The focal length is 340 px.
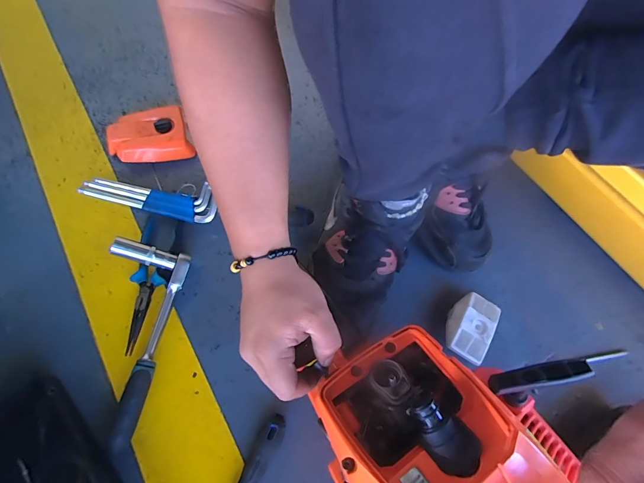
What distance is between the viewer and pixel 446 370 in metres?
0.29

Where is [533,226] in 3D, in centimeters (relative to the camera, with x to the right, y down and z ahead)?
(32.7, -2.3, 52.9)

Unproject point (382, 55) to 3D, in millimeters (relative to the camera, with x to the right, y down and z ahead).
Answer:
(28, -87, 160)

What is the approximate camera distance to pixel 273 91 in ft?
0.99

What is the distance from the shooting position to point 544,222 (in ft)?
1.74

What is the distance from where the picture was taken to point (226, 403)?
42.2 cm

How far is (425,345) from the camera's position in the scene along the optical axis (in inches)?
12.04

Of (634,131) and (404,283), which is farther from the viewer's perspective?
(404,283)

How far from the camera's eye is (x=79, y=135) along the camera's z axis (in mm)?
580

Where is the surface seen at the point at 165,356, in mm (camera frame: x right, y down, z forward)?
(-199, 145, 434)

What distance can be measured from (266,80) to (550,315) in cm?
48.2

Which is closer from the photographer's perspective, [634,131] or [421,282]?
[634,131]

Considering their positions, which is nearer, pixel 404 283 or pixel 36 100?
pixel 404 283

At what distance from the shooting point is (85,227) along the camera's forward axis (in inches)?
20.16

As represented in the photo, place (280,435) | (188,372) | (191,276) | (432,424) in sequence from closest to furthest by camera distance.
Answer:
(432,424), (280,435), (188,372), (191,276)

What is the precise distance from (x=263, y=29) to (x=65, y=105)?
1.634ft

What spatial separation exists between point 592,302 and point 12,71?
103.1 centimetres

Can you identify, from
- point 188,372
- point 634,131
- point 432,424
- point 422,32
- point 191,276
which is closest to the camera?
point 422,32

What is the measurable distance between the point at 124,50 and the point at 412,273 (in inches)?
26.69

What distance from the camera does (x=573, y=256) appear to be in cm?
51.1

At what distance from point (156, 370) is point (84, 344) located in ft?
0.40

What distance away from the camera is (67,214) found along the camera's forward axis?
1.699 feet

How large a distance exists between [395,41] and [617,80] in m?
0.27
